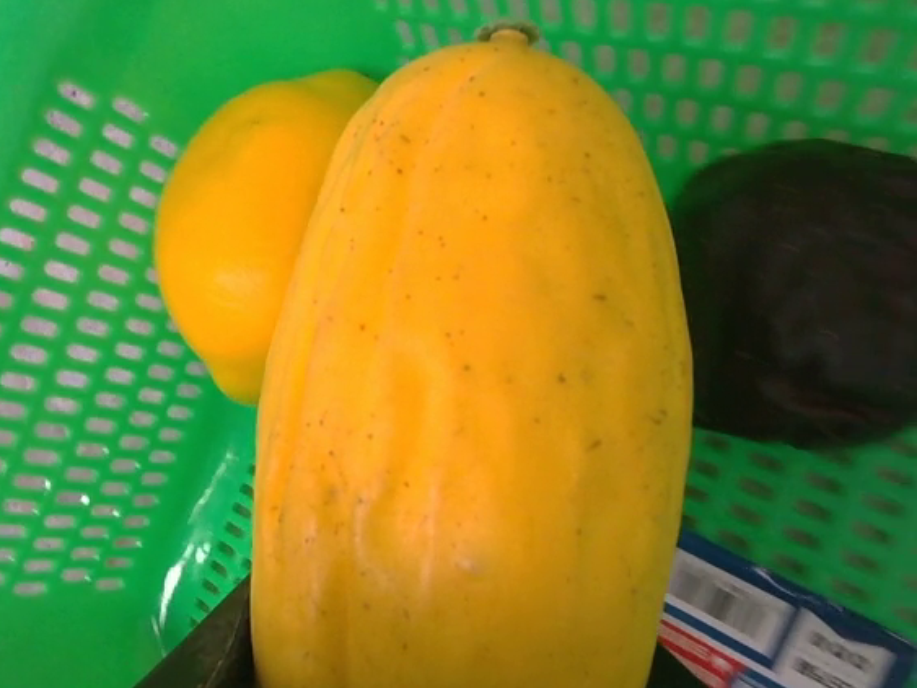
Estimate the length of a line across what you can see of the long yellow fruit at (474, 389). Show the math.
Physical size ≈ 4.8 cm
Opposite edges: (263, 389), (691, 389)
Size in pixels = 691 − 263 = 428 px
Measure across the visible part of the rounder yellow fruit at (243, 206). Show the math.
Physical size ≈ 6.9 cm
Opposite edges: (191, 347), (291, 80)
Size in pixels = √((291 − 191)² + (347 − 80)²) = 285 px
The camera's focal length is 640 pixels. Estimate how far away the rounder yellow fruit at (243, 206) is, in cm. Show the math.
Distance = focal length × physical size ÷ size in pixels = 640 × 6.9 ÷ 285 = 15.5 cm
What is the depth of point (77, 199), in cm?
15.4
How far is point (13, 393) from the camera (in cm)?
15.5
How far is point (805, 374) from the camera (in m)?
0.104
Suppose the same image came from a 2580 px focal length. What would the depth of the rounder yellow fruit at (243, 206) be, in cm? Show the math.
Distance = focal length × physical size ÷ size in pixels = 2580 × 6.9 ÷ 285 = 62.5 cm
